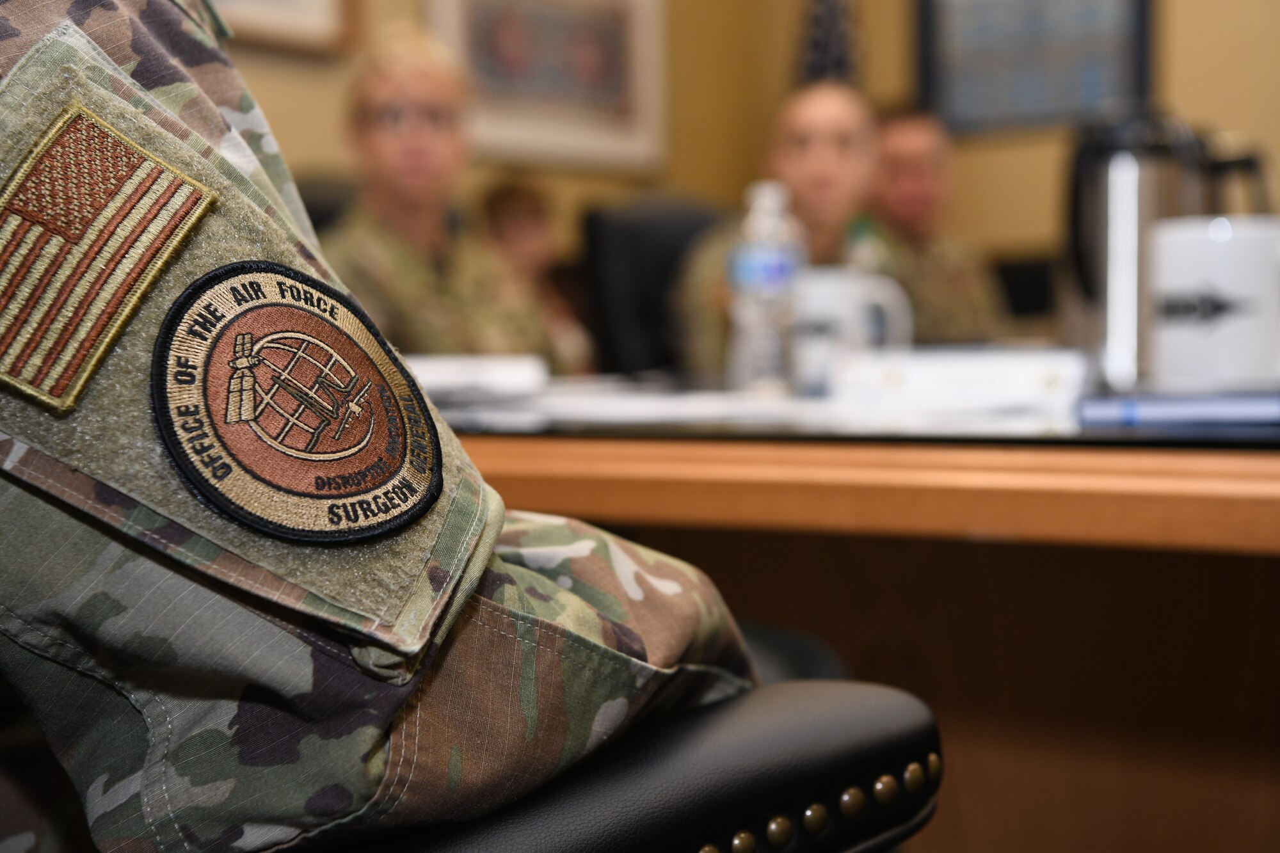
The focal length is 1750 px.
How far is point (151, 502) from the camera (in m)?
0.882
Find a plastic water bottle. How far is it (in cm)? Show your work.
Pixel: (763, 291)
Edge pixels: (755, 391), (770, 181)
Span in the image = sqrt((770 - 755)^2 + (391 - 181)^2) = 211 px
Real span: about 21.3 cm
Distance from the camera = focal length * real span / span in the image = 1750 * 21.3 / 211 = 176.7 cm
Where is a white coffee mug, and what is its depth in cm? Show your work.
Pixel: (842, 320)
Edge pixels: (791, 360), (893, 281)
Span in the image = sqrt((893 - 791)^2 + (360 - 281)^2) = 129 px
Real span: about 12.5 cm
Distance from the camera = focal length * real span / span in the image = 1750 * 12.5 / 129 = 169.6 cm
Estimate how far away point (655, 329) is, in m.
2.422
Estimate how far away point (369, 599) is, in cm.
89.5
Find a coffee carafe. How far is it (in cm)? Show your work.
Pixel: (1122, 219)
Edge pixels: (1102, 378), (1163, 117)
Span in the image = sqrt((1163 - 1102)^2 + (378 - 117)^2) = 268 px
Real span: about 25.7 cm
Distance from the camera = focal length * real span / span in the image = 1750 * 25.7 / 268 = 167.8 cm
